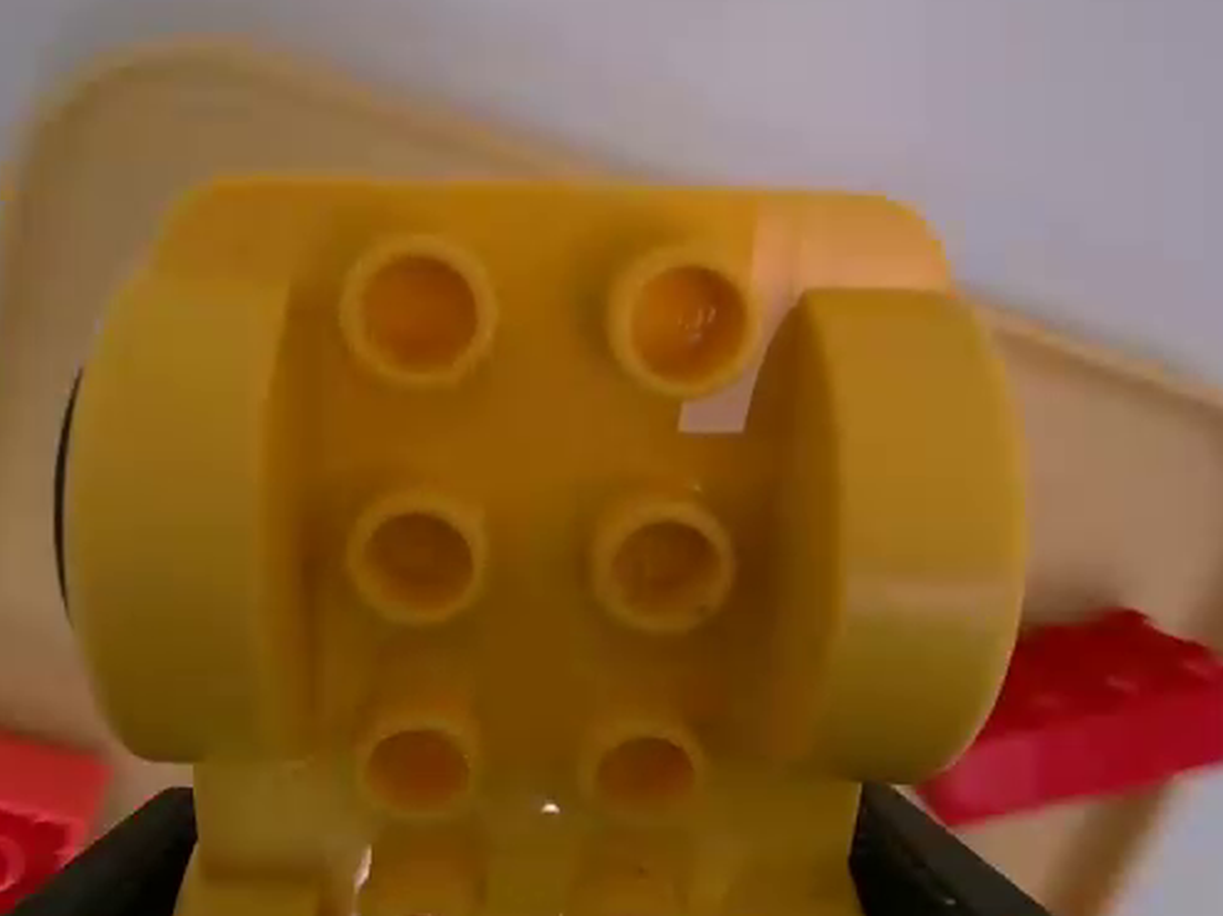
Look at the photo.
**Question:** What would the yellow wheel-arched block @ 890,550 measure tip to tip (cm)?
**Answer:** about 3.2 cm

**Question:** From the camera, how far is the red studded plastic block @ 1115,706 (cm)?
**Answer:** about 18.8 cm

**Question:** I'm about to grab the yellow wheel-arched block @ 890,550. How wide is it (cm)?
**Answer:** about 1.5 cm

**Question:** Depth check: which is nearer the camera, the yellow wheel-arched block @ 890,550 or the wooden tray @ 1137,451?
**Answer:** the yellow wheel-arched block

